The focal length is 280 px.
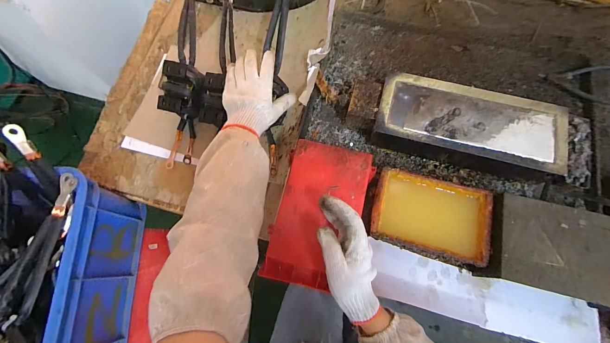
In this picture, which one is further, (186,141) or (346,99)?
(186,141)

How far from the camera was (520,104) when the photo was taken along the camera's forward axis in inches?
20.77

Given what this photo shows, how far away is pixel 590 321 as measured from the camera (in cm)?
47.2

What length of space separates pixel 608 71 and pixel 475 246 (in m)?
0.566

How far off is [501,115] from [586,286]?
30.3 cm

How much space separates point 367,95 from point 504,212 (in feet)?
1.042

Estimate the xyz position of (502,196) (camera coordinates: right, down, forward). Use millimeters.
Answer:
(337, 43, 475)

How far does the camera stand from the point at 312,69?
0.614m

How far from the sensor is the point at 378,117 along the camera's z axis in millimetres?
533

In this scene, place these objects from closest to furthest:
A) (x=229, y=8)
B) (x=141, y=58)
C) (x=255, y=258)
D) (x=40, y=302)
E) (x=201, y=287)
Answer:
(x=201, y=287) → (x=255, y=258) → (x=40, y=302) → (x=229, y=8) → (x=141, y=58)

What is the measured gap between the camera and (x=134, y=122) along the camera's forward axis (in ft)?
2.141

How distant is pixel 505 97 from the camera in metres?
0.531

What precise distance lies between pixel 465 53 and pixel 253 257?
65.8 cm

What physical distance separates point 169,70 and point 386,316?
0.584m

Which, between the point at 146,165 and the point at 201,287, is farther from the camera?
the point at 146,165

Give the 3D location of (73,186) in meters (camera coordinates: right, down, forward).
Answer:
(-0.388, 0.025, 0.467)

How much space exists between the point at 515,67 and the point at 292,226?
636 mm

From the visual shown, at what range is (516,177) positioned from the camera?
1.754 ft

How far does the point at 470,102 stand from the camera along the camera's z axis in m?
0.531

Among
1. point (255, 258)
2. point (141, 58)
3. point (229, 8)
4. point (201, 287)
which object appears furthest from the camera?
point (141, 58)

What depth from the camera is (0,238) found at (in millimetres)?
456

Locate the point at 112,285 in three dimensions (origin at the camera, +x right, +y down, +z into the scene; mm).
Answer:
(-375, 223, 543)

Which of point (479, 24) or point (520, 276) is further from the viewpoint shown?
point (479, 24)
